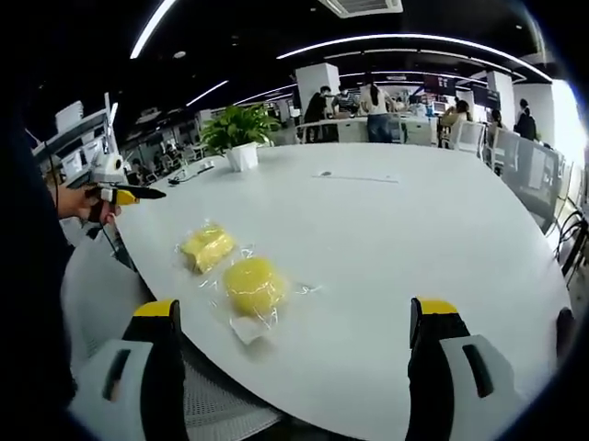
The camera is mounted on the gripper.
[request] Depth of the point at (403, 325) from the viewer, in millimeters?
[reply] 170mm
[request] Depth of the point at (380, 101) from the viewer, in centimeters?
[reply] 212.7cm
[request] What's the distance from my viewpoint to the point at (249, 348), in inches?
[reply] 7.1in
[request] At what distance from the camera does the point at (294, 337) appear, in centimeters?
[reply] 19.0cm
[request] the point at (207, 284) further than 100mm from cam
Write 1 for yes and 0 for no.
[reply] 1
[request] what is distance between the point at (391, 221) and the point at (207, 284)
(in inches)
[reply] 14.1in
